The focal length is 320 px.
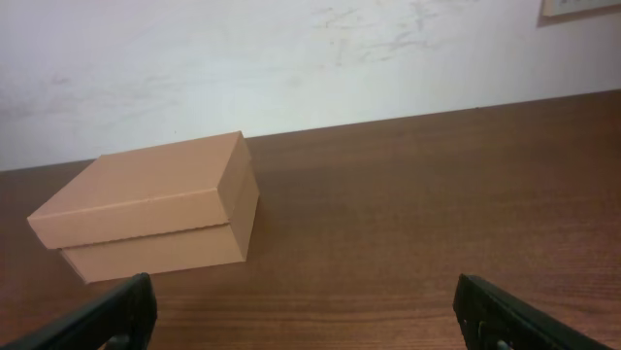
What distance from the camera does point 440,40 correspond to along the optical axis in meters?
0.533

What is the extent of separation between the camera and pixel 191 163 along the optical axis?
34.5cm

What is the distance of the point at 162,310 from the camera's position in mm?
309

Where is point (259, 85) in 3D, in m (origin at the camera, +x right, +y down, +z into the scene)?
(-0.091, -0.168, 0.596)

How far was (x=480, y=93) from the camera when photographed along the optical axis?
22.61 inches

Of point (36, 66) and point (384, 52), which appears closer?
point (384, 52)

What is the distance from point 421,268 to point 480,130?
31.8 cm

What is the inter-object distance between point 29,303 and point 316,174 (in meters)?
0.378

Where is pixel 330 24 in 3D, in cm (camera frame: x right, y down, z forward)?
(3.9, -25.3, 53.4)

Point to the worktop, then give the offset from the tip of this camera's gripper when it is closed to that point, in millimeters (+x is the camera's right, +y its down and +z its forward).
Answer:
(438, 194), offset (162, -9, 296)

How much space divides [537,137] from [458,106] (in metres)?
0.155

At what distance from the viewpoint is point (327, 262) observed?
1.074ft

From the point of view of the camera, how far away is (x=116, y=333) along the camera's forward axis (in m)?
0.077

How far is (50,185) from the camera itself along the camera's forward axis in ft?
2.009

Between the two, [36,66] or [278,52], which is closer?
[278,52]

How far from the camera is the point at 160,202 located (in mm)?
295

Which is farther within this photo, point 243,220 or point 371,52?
point 371,52

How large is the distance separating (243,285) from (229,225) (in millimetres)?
63
